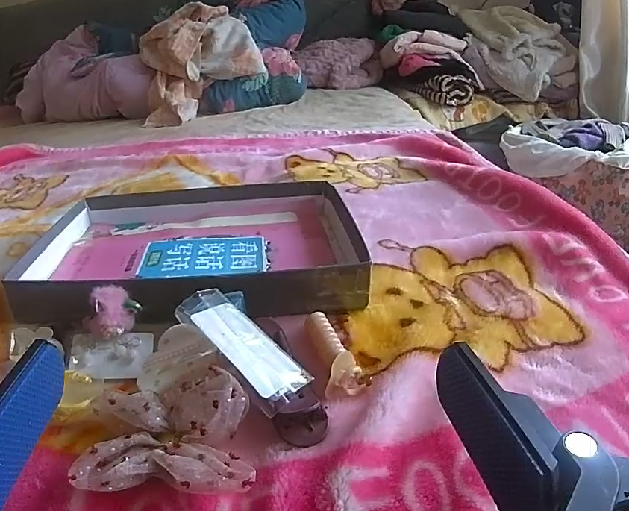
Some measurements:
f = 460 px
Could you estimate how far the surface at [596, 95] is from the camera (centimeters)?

151.6

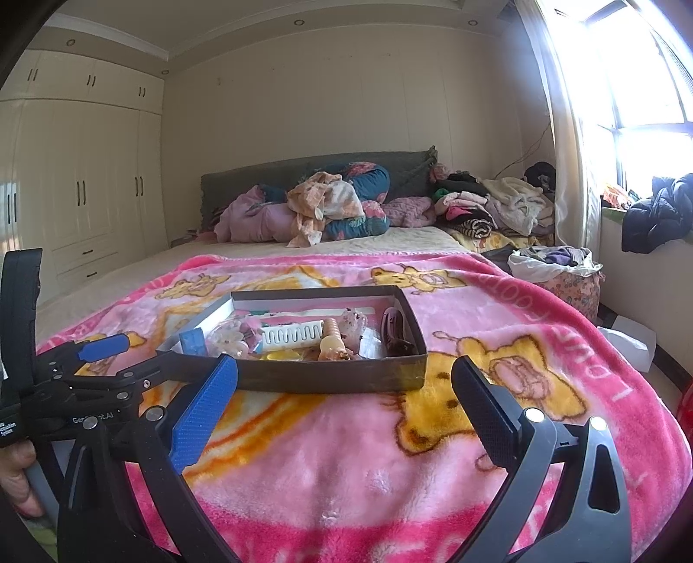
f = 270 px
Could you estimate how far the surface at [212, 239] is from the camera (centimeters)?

185.1

